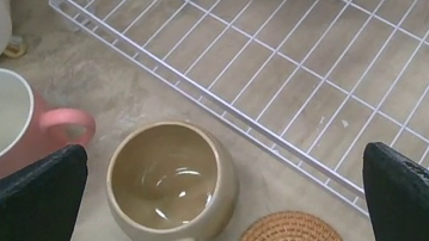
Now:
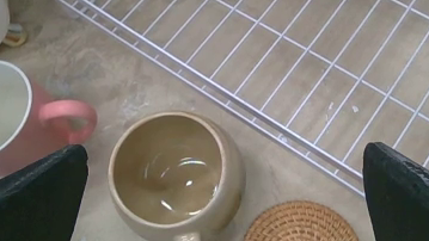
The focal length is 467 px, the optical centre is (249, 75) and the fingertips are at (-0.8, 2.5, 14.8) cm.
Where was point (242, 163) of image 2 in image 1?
[236, 173]
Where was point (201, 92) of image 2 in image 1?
[197, 103]
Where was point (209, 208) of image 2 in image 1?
[204, 215]
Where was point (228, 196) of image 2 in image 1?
[223, 203]
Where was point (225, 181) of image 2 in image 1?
[220, 189]
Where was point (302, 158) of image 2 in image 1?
[295, 168]
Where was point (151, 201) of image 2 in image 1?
[146, 209]
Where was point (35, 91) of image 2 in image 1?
[36, 98]
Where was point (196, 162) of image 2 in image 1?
[191, 172]
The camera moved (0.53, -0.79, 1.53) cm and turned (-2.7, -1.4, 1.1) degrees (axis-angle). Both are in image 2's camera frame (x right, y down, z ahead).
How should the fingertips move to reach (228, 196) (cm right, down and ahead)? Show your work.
Same point in image 1: (223, 203)
Lens distortion: small
With the camera's turn undone = (223, 203) rotated by (2.7, 1.4, -1.1) degrees = (237, 180)
Shift in y = 180 - 196 = -16 px
Pixels from centre = 180 - 75 = 105 px
Depth = (focal length · move down - pixels from centre · move ahead) / shift = (467 · (-0.79) - 105 · 1.53) / (-16) = (-368.93 - 160.65) / (-16) = -529.58 / (-16) = 33.1 cm
Right of the camera = (x - centre x) · depth / focal length = (228 - 249) · 33.1 / 467 = -1.5 cm
Down from the camera = (y - centre y) · depth / focal length = (196 - 75) · 33.1 / 467 = 8.6 cm
Offset = (right, down, depth) - fingertips = (-1.5, 8.6, 33.1) - (-0.8, 2.5, 14.8) = (-0.7, 6.1, 18.3) cm
Between the fingers? no
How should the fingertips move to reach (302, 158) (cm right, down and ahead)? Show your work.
Same point in image 1: (295, 168)
Lens distortion: small
With the camera's turn undone = (295, 168) rotated by (2.7, 1.4, -1.1) degrees = (308, 145)
Shift in y = 145 - 158 = -13 px
Pixels from centre = 145 - 75 = 70 px
Depth = (focal length · move down - pixels from centre · move ahead) / shift = (467 · (-0.79) - 70 · 1.53) / (-13) = (-368.93 - 107.1) / (-13) = -476.03 / (-13) = 36.6 cm
Right of the camera = (x - centre x) · depth / focal length = (302 - 249) · 36.6 / 467 = 4.2 cm
Down from the camera = (y - centre y) · depth / focal length = (158 - 75) · 36.6 / 467 = 6.5 cm
Offset = (right, down, depth) - fingertips = (4.2, 6.5, 36.6) - (-0.8, 2.5, 14.8) = (5.0, 4.0, 21.8) cm
Between the fingers? no
